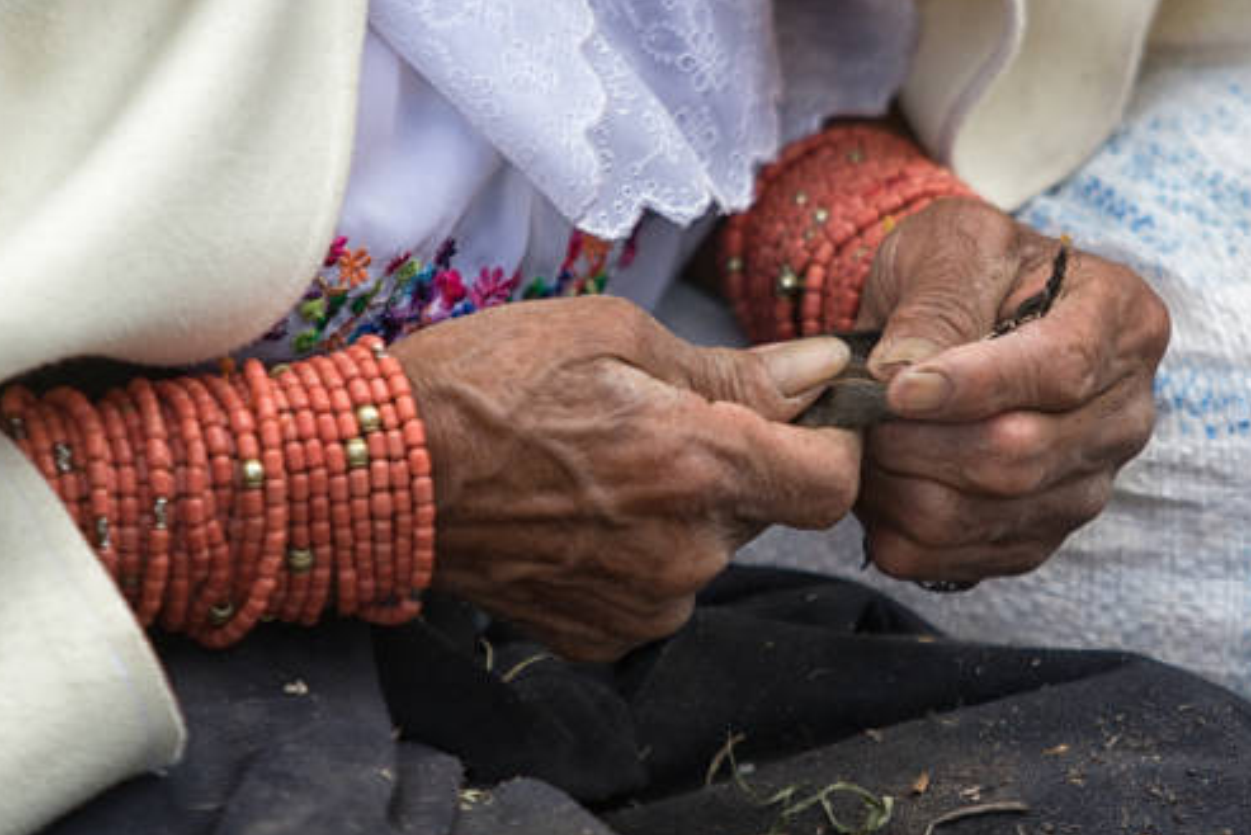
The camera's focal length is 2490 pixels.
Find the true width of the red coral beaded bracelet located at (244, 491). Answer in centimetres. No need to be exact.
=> The red coral beaded bracelet located at (244, 491): about 7 cm.
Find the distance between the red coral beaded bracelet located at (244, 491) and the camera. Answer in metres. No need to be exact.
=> Somewhere near 0.63 m.
